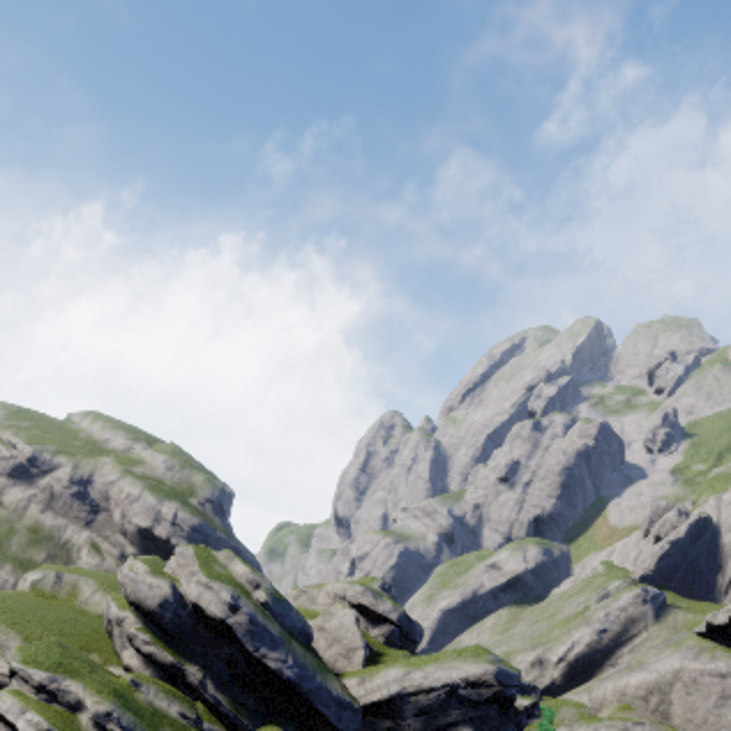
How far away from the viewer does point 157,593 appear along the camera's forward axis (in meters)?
45.2

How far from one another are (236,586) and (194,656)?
528 cm

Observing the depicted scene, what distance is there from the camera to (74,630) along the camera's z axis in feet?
158

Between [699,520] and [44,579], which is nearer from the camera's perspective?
[44,579]

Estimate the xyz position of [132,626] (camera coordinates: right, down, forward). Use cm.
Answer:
(-1558, 1760, 4559)

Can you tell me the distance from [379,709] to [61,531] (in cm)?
3773

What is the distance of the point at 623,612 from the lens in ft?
232

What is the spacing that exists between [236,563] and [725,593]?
55.2 meters

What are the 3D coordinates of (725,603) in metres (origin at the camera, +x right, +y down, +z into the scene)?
(35.02, 24.71, 79.97)

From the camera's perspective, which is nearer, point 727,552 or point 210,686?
point 210,686

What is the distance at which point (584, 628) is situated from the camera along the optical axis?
6871 centimetres

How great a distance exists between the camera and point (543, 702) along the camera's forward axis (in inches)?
2351

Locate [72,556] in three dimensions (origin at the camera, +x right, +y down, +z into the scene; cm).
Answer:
(-2866, 1890, 6640)

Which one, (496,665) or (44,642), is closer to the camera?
(44,642)

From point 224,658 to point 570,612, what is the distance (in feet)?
129

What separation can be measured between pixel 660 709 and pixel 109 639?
4063 centimetres

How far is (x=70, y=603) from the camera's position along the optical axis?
54267 millimetres

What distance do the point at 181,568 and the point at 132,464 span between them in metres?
30.2

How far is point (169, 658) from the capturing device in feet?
145

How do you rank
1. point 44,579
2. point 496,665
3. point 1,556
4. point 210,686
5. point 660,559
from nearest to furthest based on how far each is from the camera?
point 210,686, point 496,665, point 44,579, point 1,556, point 660,559

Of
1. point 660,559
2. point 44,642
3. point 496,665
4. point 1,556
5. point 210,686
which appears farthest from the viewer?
point 660,559

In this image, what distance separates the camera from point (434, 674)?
159ft

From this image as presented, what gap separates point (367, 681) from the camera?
49087mm
